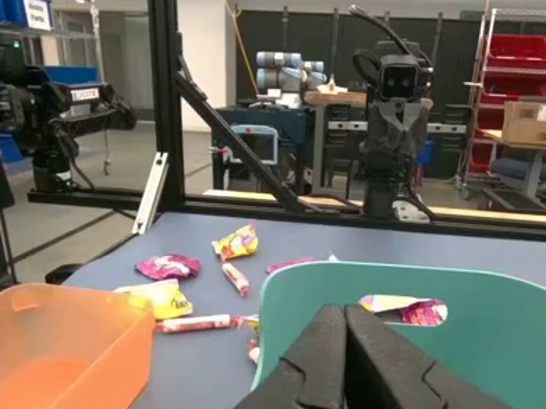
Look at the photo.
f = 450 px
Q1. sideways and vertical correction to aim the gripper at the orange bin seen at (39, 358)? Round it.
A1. Move 24 centimetres to the left and 17 centimetres down.

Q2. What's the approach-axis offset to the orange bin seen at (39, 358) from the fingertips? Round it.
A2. Approximately 22 centimetres.

